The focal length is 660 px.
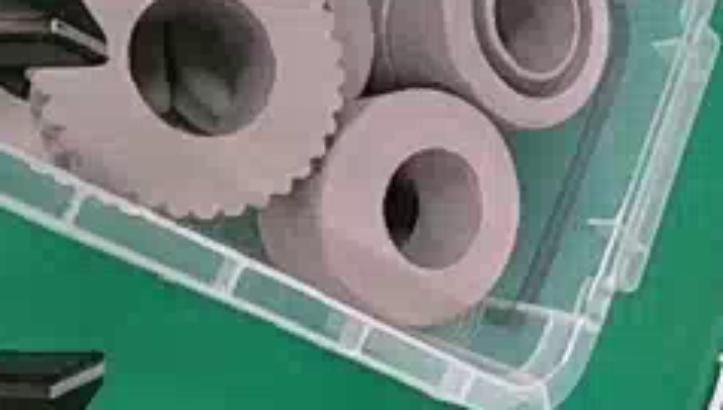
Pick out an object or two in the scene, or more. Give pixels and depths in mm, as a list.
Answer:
- toothed gear (195,174): 227 mm

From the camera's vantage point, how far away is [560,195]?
313 millimetres

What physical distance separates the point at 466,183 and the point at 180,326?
157 millimetres

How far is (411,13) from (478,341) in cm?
15.2

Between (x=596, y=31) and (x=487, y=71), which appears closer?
(x=487, y=71)

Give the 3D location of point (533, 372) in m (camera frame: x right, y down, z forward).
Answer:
(0.070, 0.068, 0.262)

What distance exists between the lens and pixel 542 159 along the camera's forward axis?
0.336 meters

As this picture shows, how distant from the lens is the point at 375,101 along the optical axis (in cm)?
26.3

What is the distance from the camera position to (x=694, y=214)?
50.9 cm

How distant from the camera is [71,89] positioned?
0.683 feet

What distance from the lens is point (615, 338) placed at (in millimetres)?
471

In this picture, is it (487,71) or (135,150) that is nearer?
(135,150)

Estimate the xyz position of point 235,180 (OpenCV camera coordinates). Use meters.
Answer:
(-0.044, -0.009, 0.234)

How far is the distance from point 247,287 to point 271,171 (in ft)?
0.186

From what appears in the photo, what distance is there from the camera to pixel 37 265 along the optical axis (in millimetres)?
298

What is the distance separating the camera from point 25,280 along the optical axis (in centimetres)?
29.5

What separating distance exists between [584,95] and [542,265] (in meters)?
0.084

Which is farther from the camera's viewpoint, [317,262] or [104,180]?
[317,262]
